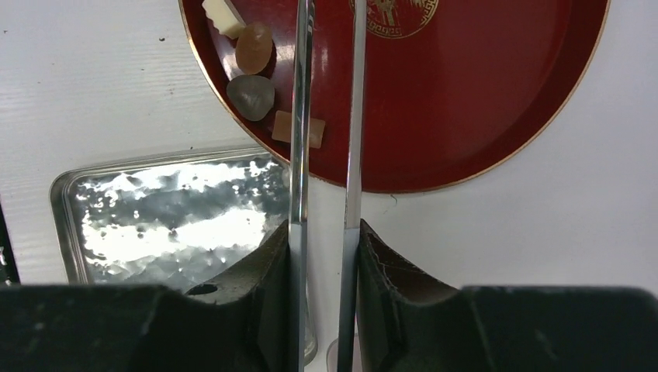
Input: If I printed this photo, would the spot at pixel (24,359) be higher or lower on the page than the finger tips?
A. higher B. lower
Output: B
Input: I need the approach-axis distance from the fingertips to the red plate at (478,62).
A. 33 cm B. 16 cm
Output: B
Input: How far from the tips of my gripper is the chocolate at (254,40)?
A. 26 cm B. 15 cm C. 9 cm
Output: B
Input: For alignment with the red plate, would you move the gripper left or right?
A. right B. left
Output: A
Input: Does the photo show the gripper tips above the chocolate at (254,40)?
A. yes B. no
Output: B
